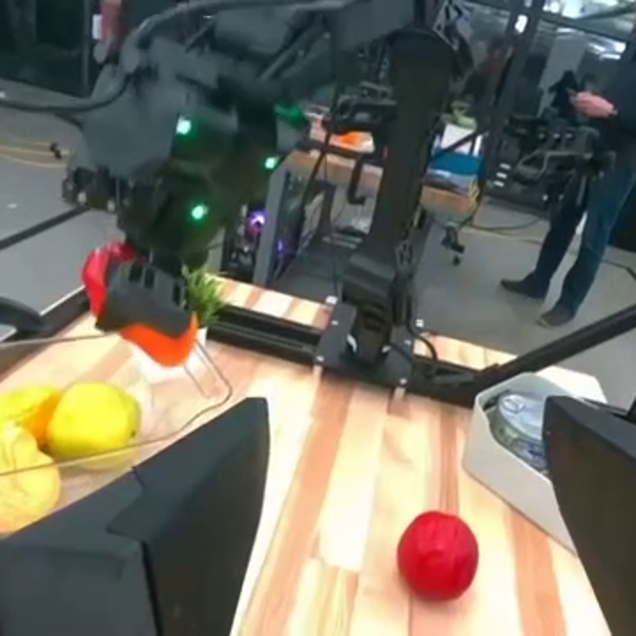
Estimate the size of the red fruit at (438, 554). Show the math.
Physical size ≈ 6.6 cm
Opposite edges: (438, 511), (438, 599)
Size in the image = 599 − 511 = 88 px
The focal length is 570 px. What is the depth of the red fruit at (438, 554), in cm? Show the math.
Depth = focal length × physical size ÷ size in the image = 570 × 6.6 ÷ 88 = 42.8 cm
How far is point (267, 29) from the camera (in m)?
0.353
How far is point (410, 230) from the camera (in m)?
0.648
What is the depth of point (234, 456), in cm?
8.3
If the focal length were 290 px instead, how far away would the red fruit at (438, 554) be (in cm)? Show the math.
Depth = focal length × physical size ÷ size in the image = 290 × 6.6 ÷ 88 = 21.8 cm
